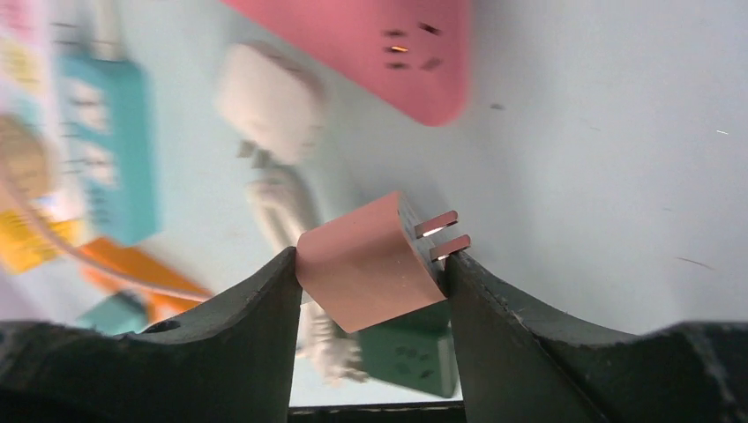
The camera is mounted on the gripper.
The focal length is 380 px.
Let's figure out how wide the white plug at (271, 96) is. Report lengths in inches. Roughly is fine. around 3 in
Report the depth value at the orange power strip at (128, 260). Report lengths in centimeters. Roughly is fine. around 37 cm
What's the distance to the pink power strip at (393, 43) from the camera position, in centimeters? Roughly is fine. around 16 cm
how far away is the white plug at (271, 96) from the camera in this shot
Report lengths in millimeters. around 218 mm
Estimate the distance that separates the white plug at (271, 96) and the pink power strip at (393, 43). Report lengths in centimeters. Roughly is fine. around 9 cm
